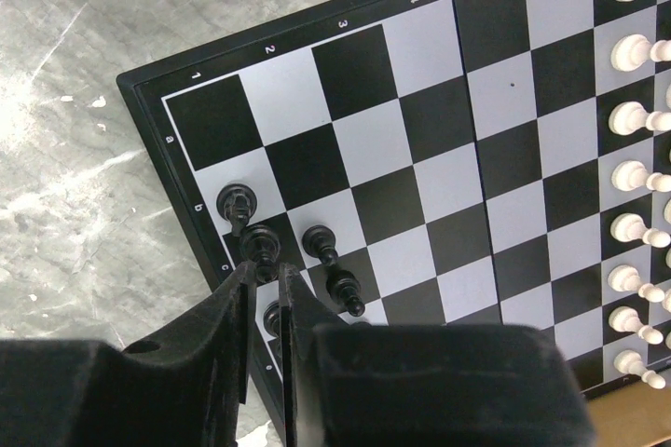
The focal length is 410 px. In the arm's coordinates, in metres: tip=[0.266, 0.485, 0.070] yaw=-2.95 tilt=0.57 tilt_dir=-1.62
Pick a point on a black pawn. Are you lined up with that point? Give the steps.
Black pawn: pixel (236, 202)
Going straight down, the gripper lands at: (258, 237)
Offset right in the image ≈ -0.010 m
Offset up in the image ≈ 0.020 m
Image right, in the arm's axes = (cos(yaw), sin(yaw)) = (cos(-2.95), sin(-2.95)) = (-0.982, -0.190)
Image up, in the arm's axes = (-sin(yaw), cos(yaw)) = (0.190, -0.982)
Move = offset right * image right + offset up * image up = -0.010 * (-0.982, -0.190) + 0.020 * (0.190, -0.982) = (0.014, -0.018) m
Target = tip + move = (0.266, 0.485) + (0.014, -0.018) = (0.280, 0.467) m
Length of the move = sqrt(0.014^2 + (-0.018)^2) = 0.023 m
Lined up (within 0.02 m)? 0.023 >= 0.02, so no
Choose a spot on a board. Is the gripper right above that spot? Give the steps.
Board: pixel (403, 116)
Going straight down, the gripper lands at: (258, 237)
Offset right in the image ≈ 0.066 m
Offset up in the image ≈ 0.052 m
Image right, in the arm's axes = (cos(yaw), sin(yaw)) = (cos(-2.95), sin(-2.95)) = (-0.982, -0.190)
Image up, in the arm's axes = (-sin(yaw), cos(yaw)) = (0.190, -0.982)
Move = offset right * image right + offset up * image up = 0.066 * (-0.982, -0.190) + 0.052 * (0.190, -0.982) = (-0.055, -0.064) m
Target = tip + move = (0.266, 0.485) + (-0.055, -0.064) = (0.211, 0.421) m
Length of the move = sqrt((-0.055)^2 + (-0.064)^2) = 0.084 m
Lined up (within 0.02 m)? 0.084 >= 0.02, so no
